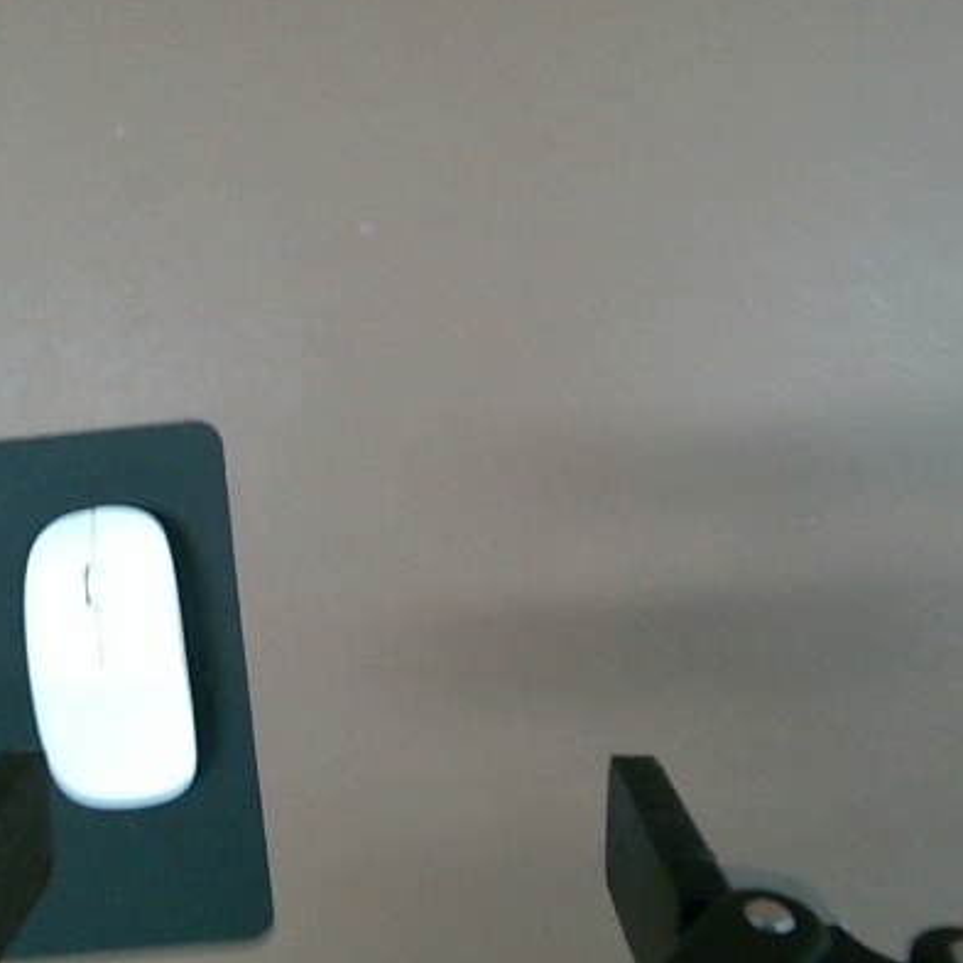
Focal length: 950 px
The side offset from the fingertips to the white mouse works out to 9.7 centimeters to the left.
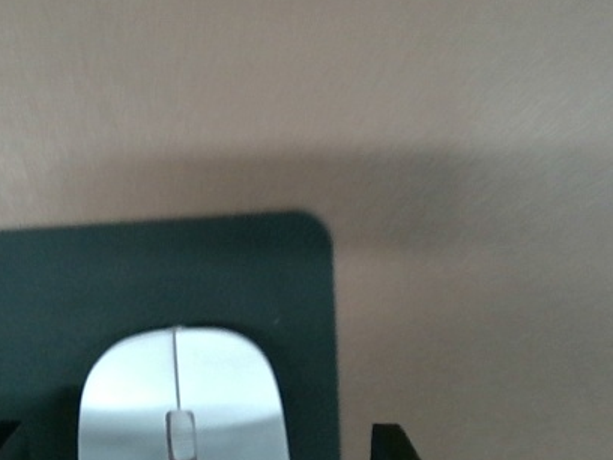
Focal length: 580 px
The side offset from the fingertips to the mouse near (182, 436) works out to 0.5 centimeters to the left.
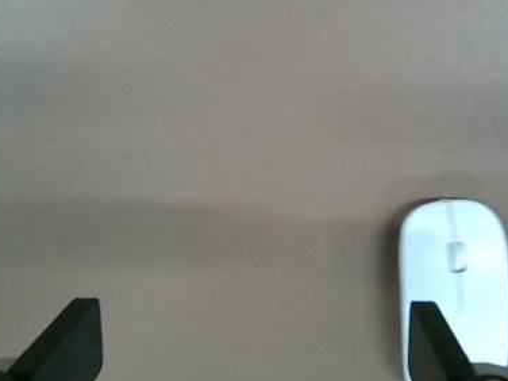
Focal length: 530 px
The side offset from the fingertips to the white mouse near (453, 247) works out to 9.5 centimeters to the right.
